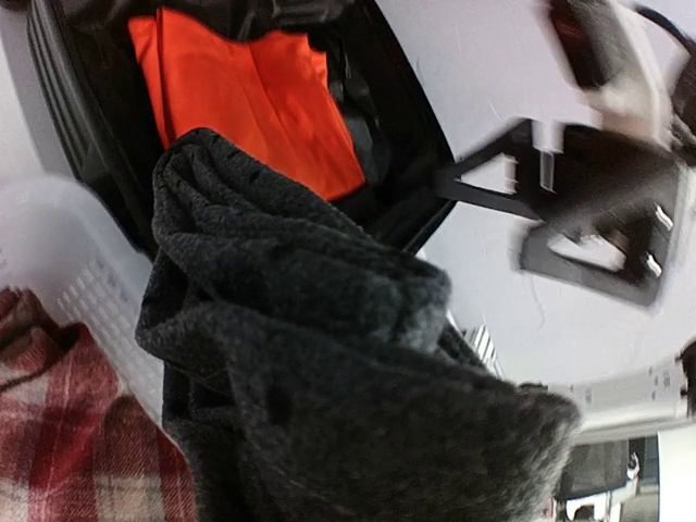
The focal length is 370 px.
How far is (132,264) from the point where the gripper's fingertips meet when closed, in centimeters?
12.2

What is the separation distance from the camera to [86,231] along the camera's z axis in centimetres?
14.2

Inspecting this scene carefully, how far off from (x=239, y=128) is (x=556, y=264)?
0.265 m

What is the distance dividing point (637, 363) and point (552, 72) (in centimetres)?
51.8

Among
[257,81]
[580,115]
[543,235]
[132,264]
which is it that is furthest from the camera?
[580,115]

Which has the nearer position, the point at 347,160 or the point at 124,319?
the point at 124,319

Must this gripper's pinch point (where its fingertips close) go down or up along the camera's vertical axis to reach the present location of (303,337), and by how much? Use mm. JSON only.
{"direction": "up", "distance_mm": 37}

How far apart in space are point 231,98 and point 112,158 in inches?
6.72

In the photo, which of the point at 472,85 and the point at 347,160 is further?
the point at 472,85

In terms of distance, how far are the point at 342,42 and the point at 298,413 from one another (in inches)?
19.31

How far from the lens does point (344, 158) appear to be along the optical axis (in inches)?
15.30

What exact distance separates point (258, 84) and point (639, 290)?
0.369 m

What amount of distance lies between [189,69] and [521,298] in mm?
575

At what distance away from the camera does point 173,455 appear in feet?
0.620

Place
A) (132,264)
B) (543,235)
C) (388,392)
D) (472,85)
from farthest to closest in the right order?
(472,85), (132,264), (543,235), (388,392)

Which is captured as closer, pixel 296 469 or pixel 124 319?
pixel 296 469

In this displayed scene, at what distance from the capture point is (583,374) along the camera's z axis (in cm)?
57.0

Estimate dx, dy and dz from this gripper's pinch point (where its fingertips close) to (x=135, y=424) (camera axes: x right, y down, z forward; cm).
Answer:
(-12.2, 5.0, 9.2)

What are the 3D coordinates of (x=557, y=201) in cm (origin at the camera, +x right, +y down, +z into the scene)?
(13.0, -3.2, 19.5)

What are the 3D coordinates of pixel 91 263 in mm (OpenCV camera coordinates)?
(-118, 4, 151)

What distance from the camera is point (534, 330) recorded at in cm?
58.4

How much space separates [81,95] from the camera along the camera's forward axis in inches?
5.68

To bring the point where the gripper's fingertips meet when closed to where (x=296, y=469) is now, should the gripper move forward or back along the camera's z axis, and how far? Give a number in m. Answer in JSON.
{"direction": "back", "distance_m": 0.030}

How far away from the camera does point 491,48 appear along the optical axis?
16.82 inches

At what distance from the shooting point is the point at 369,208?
1.302 feet

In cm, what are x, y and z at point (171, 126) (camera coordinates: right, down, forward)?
(-13.1, -10.1, 25.9)

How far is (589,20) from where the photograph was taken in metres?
0.116
